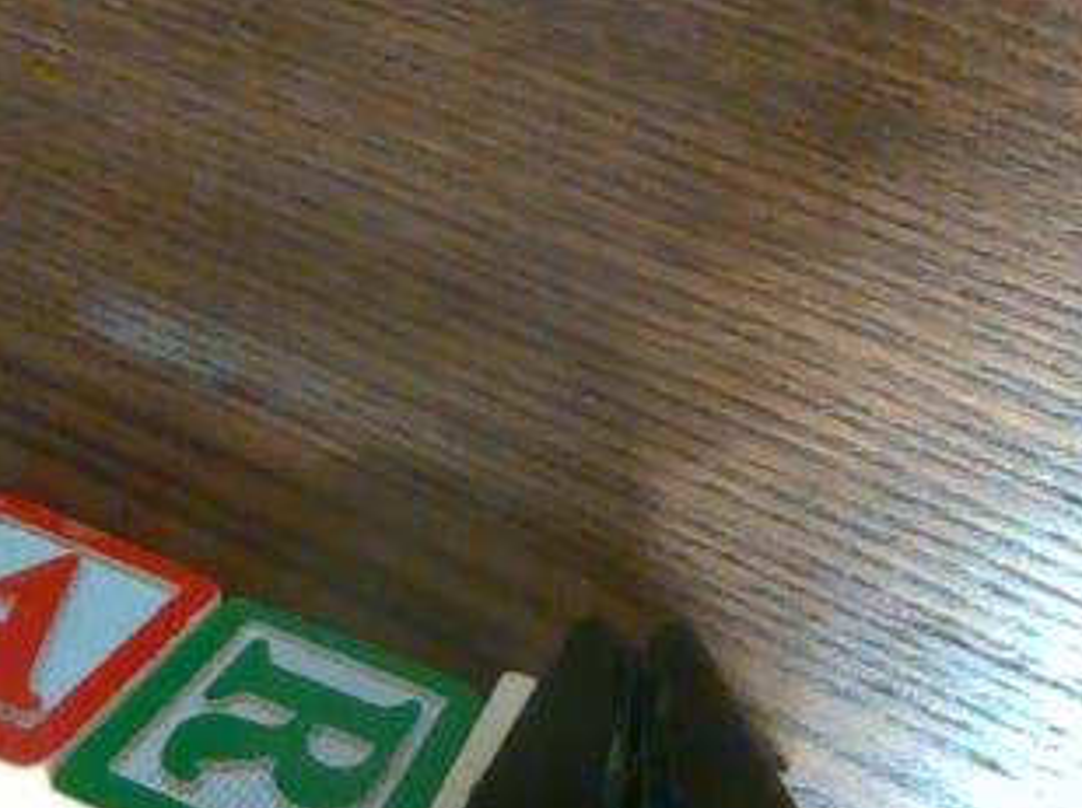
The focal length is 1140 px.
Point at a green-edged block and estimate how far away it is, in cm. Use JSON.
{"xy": [274, 750], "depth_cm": 10.0}
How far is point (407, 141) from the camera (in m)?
0.103
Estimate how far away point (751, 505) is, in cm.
10.5
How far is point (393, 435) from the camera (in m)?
0.112
